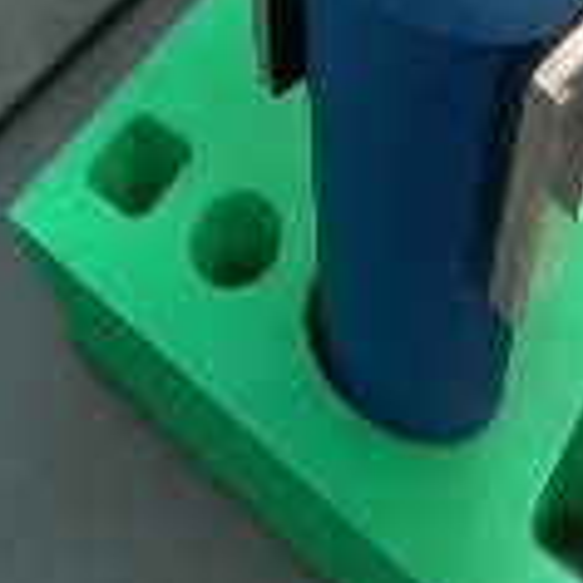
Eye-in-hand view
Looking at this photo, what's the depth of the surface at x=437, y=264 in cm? 13.9 centimetres
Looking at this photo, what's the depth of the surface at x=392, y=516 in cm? 17.7 centimetres
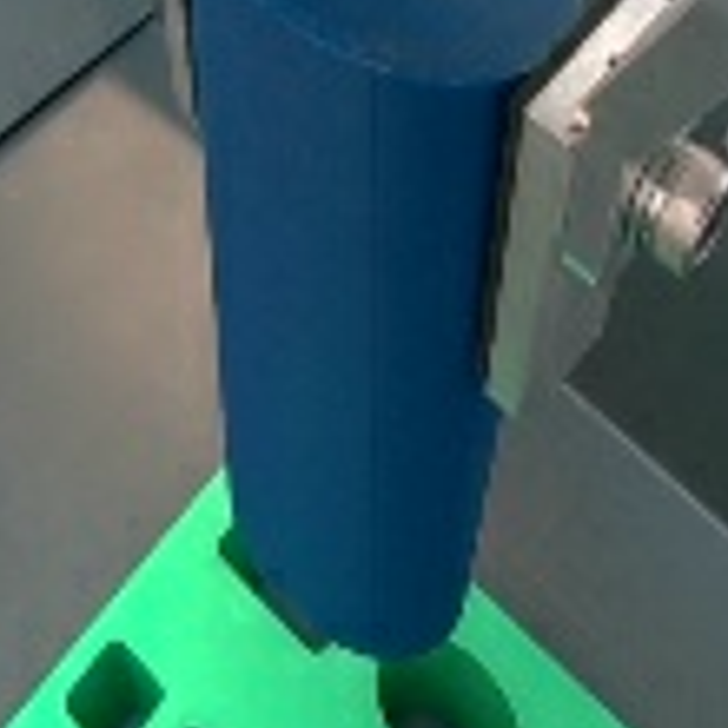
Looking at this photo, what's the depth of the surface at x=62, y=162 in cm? 55.5 centimetres
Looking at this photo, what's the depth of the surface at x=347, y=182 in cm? 12.0 centimetres
